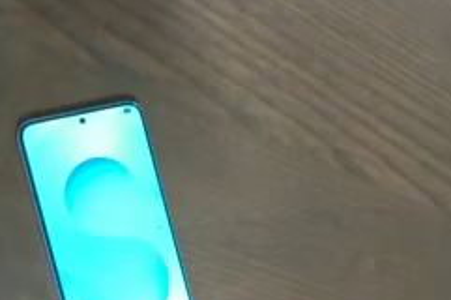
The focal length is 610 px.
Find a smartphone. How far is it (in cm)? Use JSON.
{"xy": [85, 143], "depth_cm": 32.2}
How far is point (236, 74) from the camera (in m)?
0.38
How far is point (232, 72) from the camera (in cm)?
37.9
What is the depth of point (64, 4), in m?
0.33
